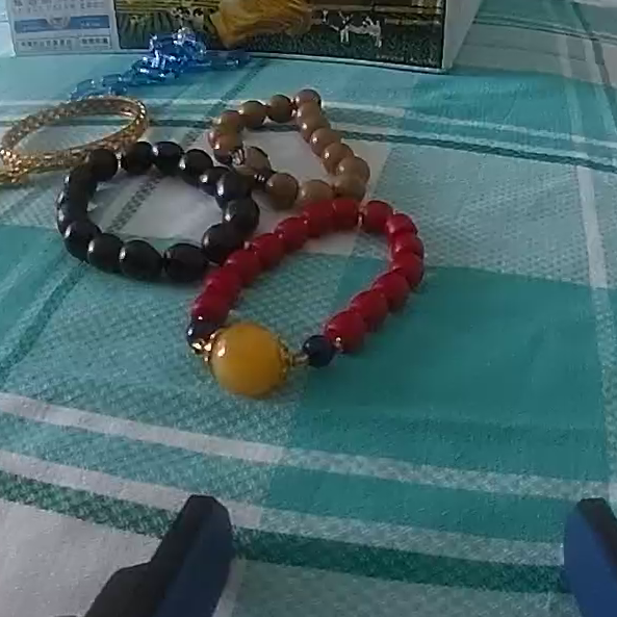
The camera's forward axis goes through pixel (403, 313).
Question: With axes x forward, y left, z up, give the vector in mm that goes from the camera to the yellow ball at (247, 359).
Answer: (141, 33, -6)

